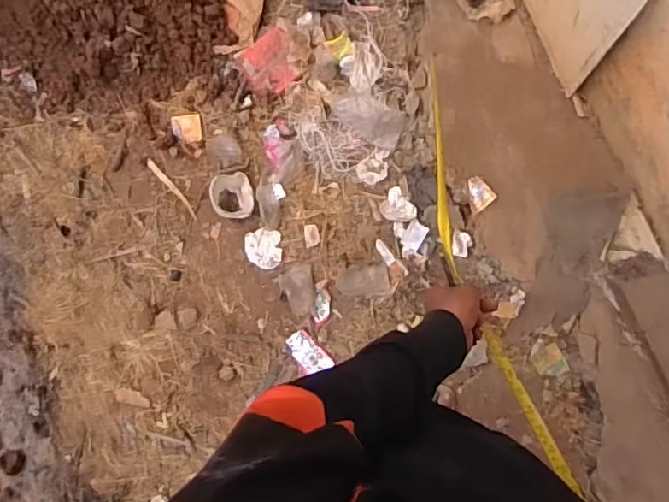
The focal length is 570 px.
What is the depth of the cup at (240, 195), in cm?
154.8
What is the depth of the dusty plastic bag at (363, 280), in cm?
152.2
